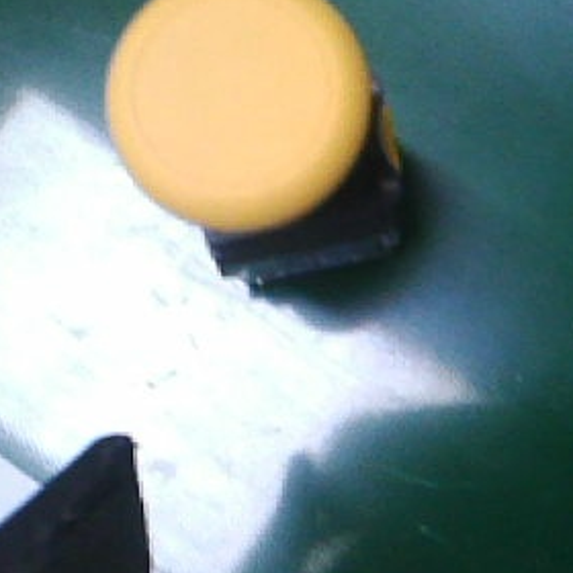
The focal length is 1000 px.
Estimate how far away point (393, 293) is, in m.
0.209
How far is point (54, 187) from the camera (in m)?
0.216
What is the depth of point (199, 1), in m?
0.144
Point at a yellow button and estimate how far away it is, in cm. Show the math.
Location: (238, 99)
Edges: (146, 5), (332, 191)
Apparent size = sqrt((332 - 146)^2 + (191 - 5)^2) = 263 px
Physical size: about 3.8 cm
Distance from the camera = focal length * physical size / apparent size = 1000 * 3.8 / 263 = 14.4 cm
